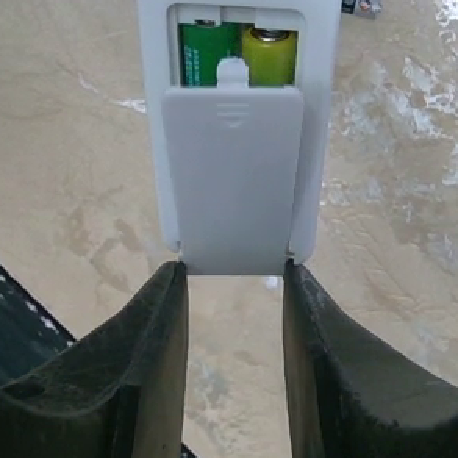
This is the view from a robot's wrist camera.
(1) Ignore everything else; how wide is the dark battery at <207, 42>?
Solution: roughly 10 mm
